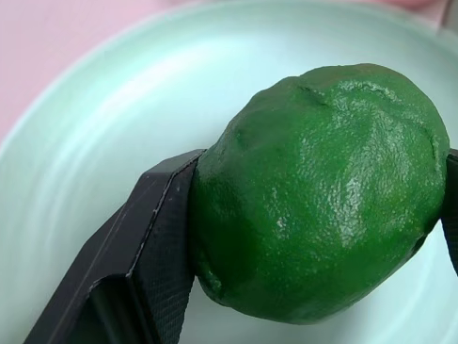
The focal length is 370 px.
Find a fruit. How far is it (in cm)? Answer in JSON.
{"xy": [317, 191], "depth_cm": 7.0}
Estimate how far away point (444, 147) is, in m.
0.090
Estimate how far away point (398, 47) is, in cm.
16.6
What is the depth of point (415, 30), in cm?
16.2
